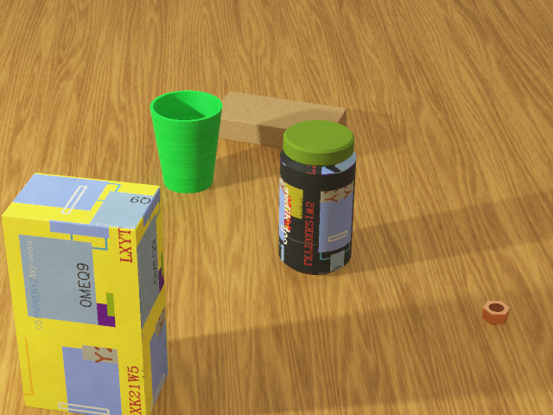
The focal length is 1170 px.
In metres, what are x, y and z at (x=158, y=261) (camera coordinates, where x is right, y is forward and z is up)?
(-0.084, 0.835, -0.038)

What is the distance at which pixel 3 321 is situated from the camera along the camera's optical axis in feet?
3.140

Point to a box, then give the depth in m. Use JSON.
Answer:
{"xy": [269, 118], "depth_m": 1.232}

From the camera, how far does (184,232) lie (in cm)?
107.9

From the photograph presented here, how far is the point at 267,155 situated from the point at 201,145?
117mm

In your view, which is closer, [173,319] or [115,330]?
[115,330]

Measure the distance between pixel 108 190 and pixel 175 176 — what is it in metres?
0.321

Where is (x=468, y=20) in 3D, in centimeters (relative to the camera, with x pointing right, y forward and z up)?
(25.3, 154.6, 24.6)

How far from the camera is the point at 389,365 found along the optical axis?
913mm

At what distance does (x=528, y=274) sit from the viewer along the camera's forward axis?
1025mm

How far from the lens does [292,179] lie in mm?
976

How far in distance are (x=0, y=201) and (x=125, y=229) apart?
391 millimetres

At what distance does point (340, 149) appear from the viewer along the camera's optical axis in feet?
3.156

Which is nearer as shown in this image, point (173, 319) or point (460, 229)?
point (173, 319)

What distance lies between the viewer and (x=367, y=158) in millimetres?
1208

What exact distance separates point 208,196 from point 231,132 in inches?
4.75

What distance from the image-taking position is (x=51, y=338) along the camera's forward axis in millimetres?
828
